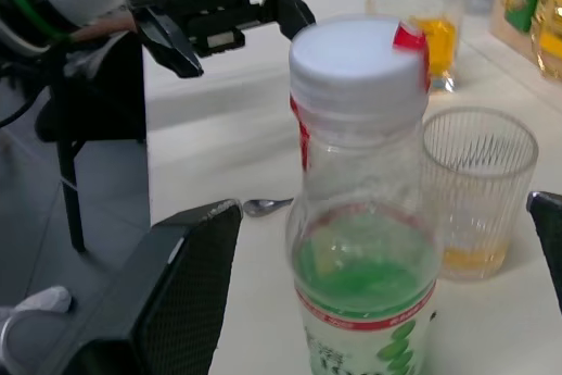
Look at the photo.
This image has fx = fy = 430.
Give your best guess for how wide the white cap at [357, 84] is. I need it in cm. Round it. 4
Which has the larger depth value, the white cap at [357, 84] or the yellow liquid at [441, 33]? yellow liquid
Let me check the distance from the white cap at [357, 84] to the yellow liquid at [441, 33]. I need it in cm. Round it. 33
